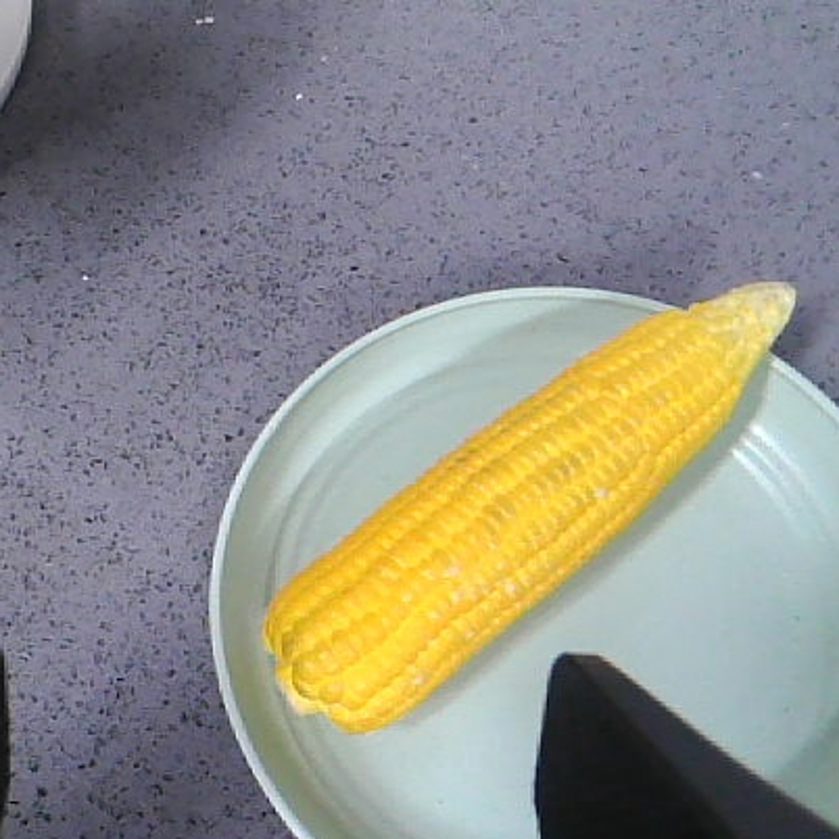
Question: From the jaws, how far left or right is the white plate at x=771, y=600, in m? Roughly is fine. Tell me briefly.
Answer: Something like 0.14 m right.

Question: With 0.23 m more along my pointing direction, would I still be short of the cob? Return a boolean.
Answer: False

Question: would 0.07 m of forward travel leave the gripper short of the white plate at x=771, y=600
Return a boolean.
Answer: True

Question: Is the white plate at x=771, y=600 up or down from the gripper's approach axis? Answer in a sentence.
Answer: Move the gripper down.

